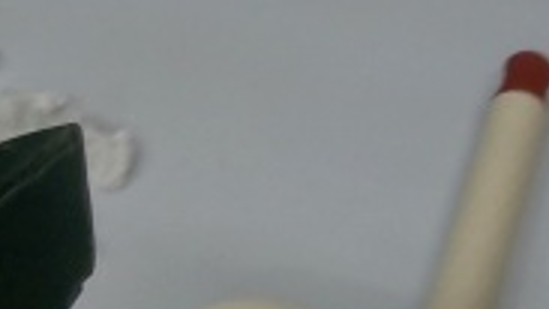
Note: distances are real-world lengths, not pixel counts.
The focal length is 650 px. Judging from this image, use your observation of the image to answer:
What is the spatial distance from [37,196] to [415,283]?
17.1 centimetres

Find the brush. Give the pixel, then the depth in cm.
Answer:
[457,280], 21.8 cm

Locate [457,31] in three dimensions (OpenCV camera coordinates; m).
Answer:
(0.090, -0.060, 0.310)

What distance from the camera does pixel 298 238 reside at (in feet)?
0.805

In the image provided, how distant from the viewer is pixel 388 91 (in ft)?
0.950

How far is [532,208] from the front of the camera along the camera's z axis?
23.8cm

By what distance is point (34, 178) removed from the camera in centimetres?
7.8

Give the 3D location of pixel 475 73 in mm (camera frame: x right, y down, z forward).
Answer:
(92, -37, 289)

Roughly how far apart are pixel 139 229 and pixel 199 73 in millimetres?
90

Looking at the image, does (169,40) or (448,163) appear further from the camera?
(169,40)

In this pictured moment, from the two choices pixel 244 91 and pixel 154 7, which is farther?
pixel 154 7

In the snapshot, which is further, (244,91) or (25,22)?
(25,22)

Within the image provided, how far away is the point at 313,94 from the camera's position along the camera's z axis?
296mm

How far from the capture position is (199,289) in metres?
0.238

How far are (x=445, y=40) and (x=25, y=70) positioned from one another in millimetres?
208

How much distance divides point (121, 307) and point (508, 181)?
0.479 feet

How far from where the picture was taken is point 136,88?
12.37 inches

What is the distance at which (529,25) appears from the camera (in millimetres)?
306
